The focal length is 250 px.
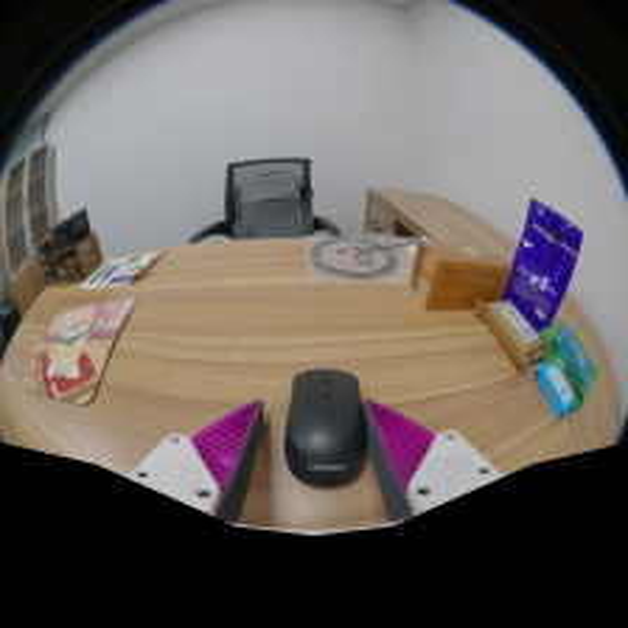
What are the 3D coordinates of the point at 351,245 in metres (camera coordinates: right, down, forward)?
(0.074, -0.133, 0.468)

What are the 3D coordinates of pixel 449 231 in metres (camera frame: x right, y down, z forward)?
(0.399, -0.240, 0.615)

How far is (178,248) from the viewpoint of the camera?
0.482 meters

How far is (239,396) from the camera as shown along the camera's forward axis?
0.679 feet

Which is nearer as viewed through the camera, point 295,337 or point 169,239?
point 295,337

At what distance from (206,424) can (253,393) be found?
0.053m

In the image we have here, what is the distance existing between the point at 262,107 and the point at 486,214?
4.574 feet

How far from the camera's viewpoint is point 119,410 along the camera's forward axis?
0.565 feet

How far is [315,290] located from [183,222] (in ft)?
5.311

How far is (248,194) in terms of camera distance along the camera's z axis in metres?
0.959

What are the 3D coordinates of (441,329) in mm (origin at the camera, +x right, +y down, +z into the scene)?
(162, 21, 283)

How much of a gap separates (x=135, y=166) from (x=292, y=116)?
117.7cm

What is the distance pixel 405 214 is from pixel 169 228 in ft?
5.286

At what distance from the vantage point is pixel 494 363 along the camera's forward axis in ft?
0.770

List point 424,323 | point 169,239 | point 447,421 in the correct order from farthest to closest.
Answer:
1. point 169,239
2. point 424,323
3. point 447,421

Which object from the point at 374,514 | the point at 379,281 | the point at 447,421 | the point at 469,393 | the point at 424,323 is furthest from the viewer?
the point at 379,281

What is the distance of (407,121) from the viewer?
1.143 m

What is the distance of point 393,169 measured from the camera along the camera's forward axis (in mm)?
1372

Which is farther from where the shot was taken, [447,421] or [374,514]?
[447,421]

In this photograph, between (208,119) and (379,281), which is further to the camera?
(208,119)

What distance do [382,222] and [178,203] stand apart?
1.384m

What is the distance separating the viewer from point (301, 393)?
0.565ft

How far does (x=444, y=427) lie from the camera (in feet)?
0.590
